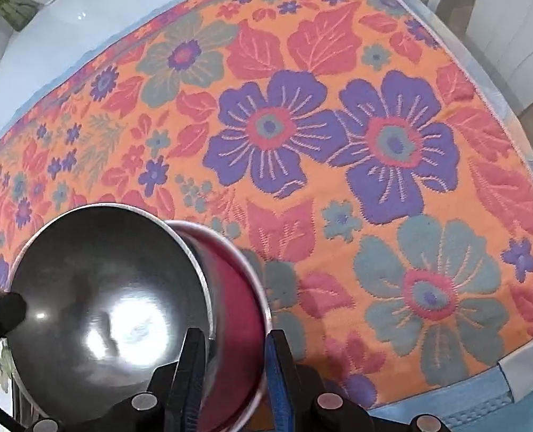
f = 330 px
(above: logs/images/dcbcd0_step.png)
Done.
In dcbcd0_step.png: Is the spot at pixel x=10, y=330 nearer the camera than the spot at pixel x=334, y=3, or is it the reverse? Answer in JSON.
{"value": "spot at pixel x=10, y=330"}
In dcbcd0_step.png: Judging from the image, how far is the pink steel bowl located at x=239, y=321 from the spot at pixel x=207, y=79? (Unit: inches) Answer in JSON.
{"value_in": 9.4}
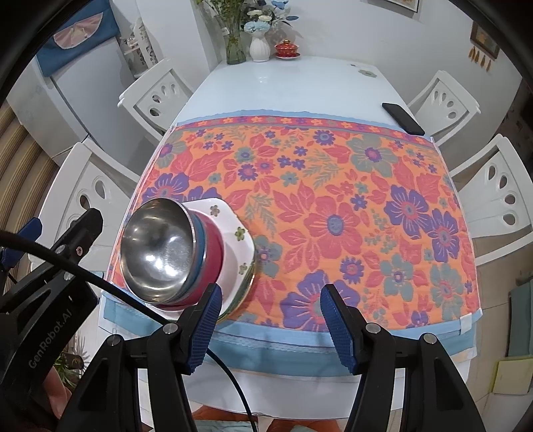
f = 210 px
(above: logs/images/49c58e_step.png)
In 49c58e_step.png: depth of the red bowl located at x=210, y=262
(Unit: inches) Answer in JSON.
{"value_in": 8.2}
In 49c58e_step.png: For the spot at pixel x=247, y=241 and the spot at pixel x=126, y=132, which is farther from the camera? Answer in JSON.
{"value": "spot at pixel x=126, y=132"}
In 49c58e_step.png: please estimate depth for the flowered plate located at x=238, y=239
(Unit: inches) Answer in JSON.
{"value_in": 11.4}
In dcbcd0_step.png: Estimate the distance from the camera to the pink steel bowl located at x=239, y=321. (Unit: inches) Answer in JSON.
{"value_in": 5.4}
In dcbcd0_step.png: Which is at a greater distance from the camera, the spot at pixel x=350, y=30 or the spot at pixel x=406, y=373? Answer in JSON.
{"value": "spot at pixel x=350, y=30"}
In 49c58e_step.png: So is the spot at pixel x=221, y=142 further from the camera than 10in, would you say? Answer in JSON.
{"value": true}
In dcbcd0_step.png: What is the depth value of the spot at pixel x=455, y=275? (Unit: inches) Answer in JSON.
{"value_in": 7.1}
